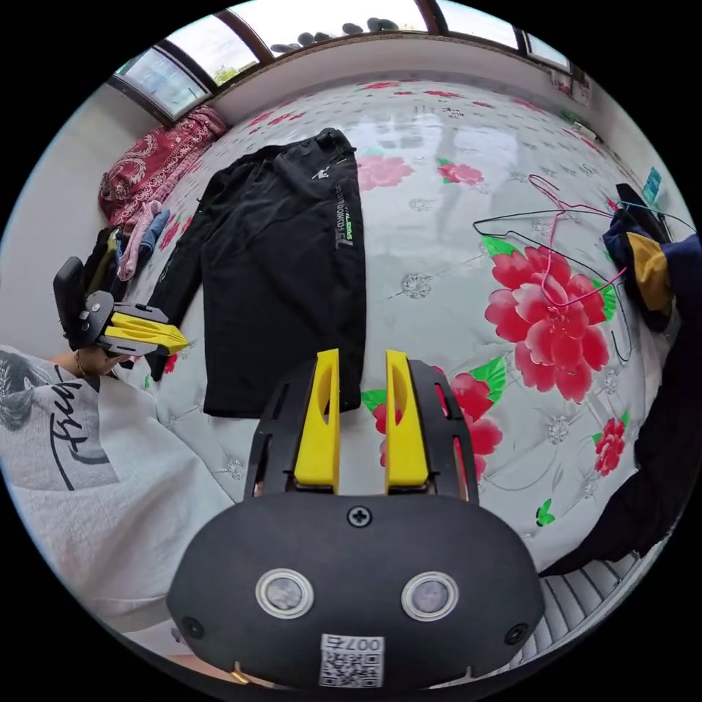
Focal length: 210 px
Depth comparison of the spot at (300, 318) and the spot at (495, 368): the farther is the spot at (300, 318).
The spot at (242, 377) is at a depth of 31 cm.
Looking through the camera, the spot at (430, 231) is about 27 cm away.
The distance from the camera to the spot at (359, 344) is 27 cm.
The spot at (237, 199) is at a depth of 42 cm.
